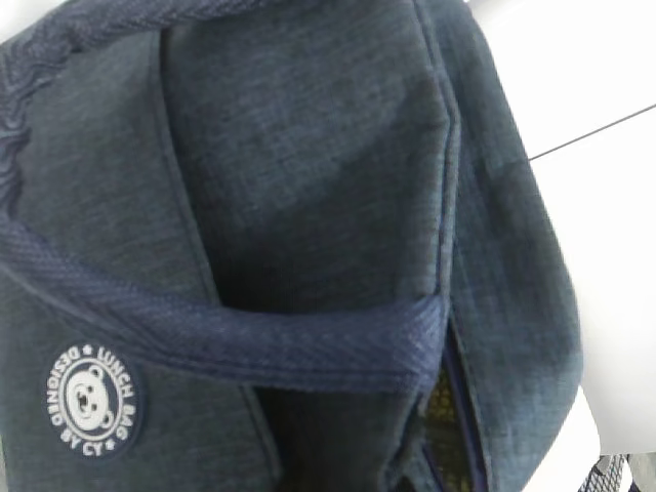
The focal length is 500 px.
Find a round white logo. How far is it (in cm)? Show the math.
Position in the image: (92, 402)
Endpoints: (78, 345), (106, 456)
Size in the image = √((106 - 78)² + (456 - 345)²) = 114 px
Actual size ≈ 3.3 cm
Distance = focal length × actual size / size in the image = 500 × 3.3 / 114 = 14.5 cm
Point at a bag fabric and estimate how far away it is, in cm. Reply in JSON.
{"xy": [262, 159], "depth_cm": 12.8}
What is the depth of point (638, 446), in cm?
70.5
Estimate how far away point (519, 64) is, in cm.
72.7
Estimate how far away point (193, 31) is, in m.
0.136
